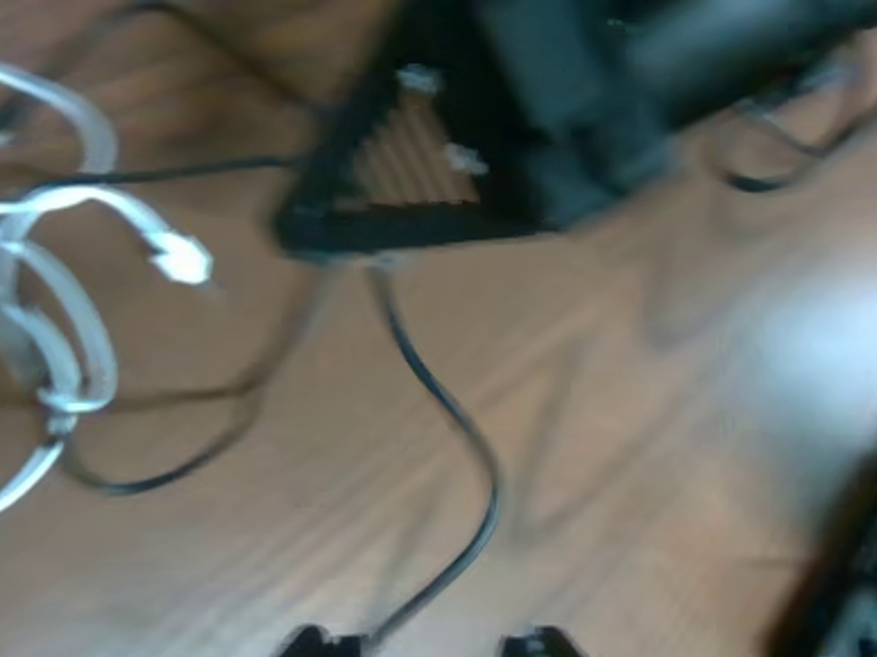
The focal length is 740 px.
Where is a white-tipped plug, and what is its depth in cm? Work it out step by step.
Pixel: (182, 257)
Opposite edges: (156, 252), (211, 265)
Span in pixels = √((211 − 156)² + (265 − 252)²) = 57 px
Real span ≈ 2.1 cm
Distance = focal length × real span / span in pixels = 740 × 2.1 / 57 = 27.3 cm
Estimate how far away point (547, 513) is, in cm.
34.8
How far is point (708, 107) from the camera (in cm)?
17.0
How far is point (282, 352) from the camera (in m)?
0.304
